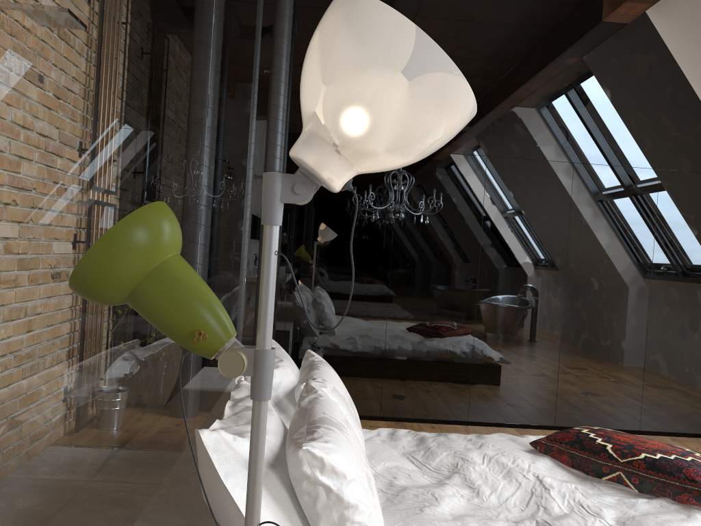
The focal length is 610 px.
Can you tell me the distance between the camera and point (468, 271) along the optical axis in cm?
452

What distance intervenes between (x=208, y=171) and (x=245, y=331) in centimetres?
240

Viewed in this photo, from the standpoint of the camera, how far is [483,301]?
14.9 ft

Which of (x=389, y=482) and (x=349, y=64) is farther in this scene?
(x=389, y=482)

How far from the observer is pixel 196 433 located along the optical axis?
1.29 metres

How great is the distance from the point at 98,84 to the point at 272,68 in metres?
3.25

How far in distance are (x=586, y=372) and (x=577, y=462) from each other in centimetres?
225

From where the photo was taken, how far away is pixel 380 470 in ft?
7.52

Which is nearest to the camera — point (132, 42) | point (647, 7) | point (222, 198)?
point (132, 42)

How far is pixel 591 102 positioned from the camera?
4537mm

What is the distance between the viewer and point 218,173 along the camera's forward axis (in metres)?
2.43

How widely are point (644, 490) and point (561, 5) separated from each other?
358 cm

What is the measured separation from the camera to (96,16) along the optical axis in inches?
42.7

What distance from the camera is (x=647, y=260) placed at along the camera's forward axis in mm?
4584

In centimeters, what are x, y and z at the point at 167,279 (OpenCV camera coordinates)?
(-25, 2, 85)

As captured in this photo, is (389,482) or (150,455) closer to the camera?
(150,455)

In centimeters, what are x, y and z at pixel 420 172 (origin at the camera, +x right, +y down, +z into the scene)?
(52, -67, 449)

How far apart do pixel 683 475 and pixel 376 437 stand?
1.21 metres

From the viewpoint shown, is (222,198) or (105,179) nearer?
(105,179)

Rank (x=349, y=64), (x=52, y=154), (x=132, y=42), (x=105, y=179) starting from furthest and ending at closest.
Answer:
(x=132, y=42) → (x=105, y=179) → (x=52, y=154) → (x=349, y=64)

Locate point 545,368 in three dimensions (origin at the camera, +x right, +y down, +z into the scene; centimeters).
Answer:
(147, 79, 456)

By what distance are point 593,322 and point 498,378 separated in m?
0.84

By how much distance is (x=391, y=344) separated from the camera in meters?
4.50
